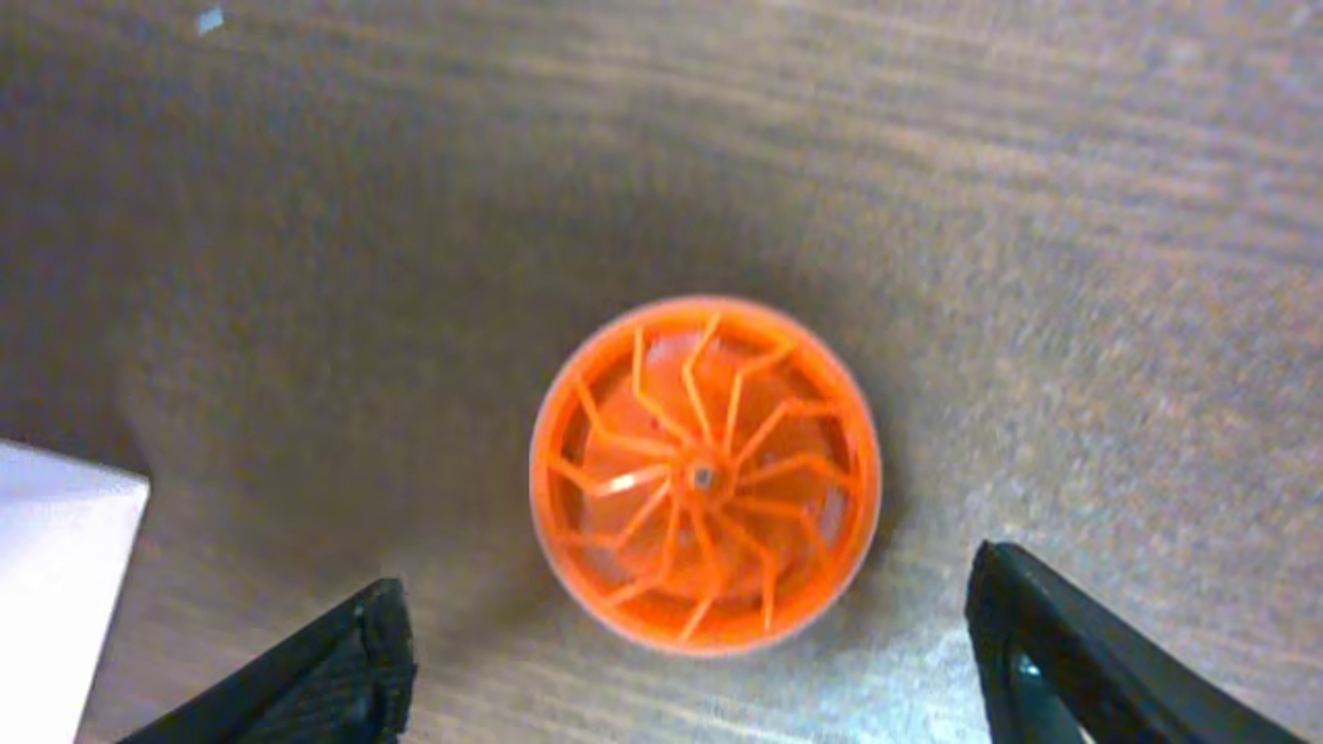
Hey, how wide's the orange spoked wheel? Answer in m. Round it. Return JSON.
Answer: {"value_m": 0.05}
